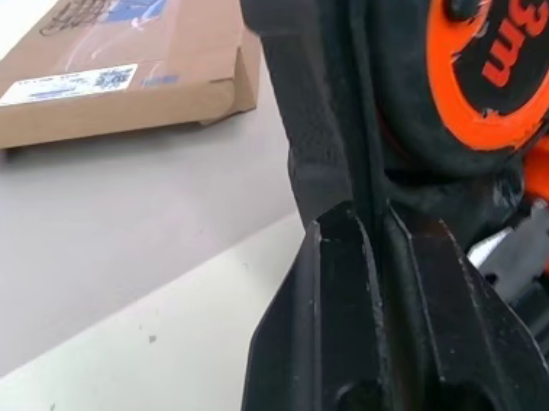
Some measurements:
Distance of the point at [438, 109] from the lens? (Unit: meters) ~0.093 meters
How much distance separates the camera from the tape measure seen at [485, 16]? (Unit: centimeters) ~9.2 centimeters
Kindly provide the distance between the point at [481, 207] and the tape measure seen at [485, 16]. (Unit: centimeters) ~3.6 centimeters
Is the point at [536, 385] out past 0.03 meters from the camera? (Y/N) Y
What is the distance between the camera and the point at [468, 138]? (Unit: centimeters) ~9.8 centimeters
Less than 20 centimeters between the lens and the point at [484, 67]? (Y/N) Y
